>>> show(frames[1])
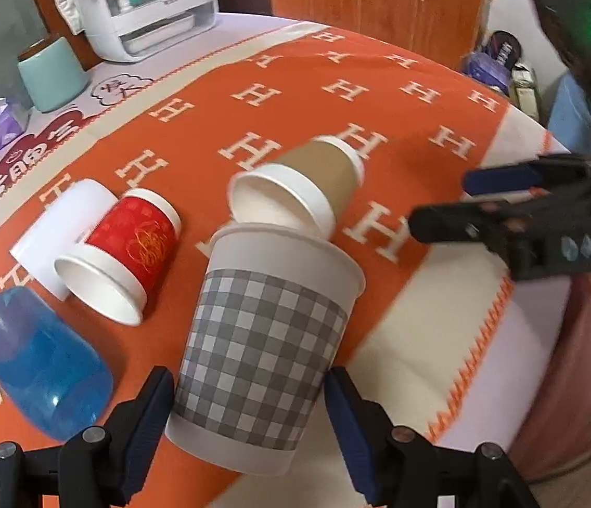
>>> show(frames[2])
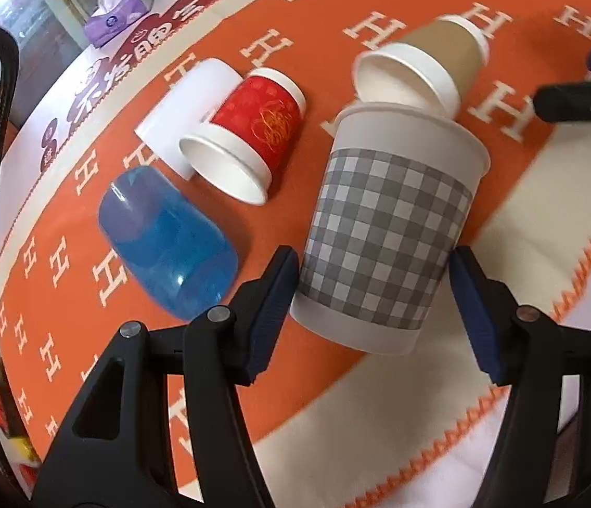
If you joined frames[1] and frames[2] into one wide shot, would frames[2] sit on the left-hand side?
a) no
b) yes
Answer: b)
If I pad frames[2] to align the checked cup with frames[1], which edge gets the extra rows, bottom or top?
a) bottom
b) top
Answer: b)
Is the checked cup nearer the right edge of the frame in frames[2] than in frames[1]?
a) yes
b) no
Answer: a)
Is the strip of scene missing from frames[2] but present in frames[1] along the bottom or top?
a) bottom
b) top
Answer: b)
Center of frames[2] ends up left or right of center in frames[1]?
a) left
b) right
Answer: a)
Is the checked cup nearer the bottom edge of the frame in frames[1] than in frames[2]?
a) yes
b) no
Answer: a)
